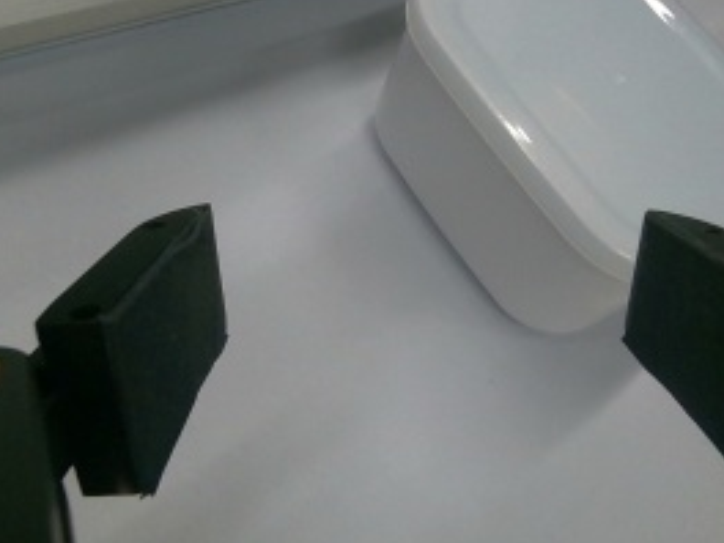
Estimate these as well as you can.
Quick one: depth of the spot at pixel [141, 154]? A rough figure will do. Answer in a sentence.
=> I'd estimate 202 mm.
What is the distance between the camera and the box seen at [571, 108]? A rough figure will do. Answer in a sentence.
=> The camera is 174 mm from the box seen at [571, 108].
does the camera sit more than 400 mm from the spot at pixel [176, 484]
Return a boolean.
=> false
Find the distance between the box seen at [571, 108] and the spot at pixel [527, 423]. A rough figure will do. Tell me briefly.
=> ~102 mm
From where this photo was taken, how far away is the spot at pixel [9, 190]? A rough figure will do. Answer in a sentence.
=> It's about 184 mm away.
The spot at pixel [527, 423] is how far from the camera? A rough figure will do. Tell me briefly.
=> About 196 mm.
How far away does the spot at pixel [621, 152] sit from the point where this was shot? A rough figure will do. Tell me briefly.
=> Close to 171 mm.
How far back from the lens is the spot at pixel [382, 26]? A rough figure will do. Tell me briefly.
=> 263 mm.
